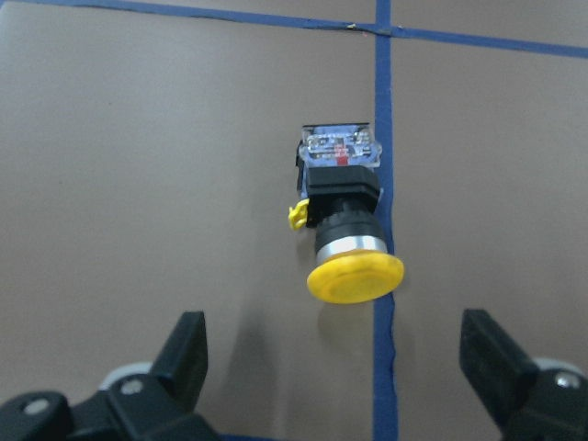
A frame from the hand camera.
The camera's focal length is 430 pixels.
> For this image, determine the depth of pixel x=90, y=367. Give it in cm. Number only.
16.6
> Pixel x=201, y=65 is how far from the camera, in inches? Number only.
9.7
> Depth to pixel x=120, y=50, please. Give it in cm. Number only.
24.9
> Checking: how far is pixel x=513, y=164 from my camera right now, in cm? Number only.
22.6
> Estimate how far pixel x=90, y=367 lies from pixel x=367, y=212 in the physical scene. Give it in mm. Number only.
125
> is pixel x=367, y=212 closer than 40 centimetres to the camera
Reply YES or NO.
YES.
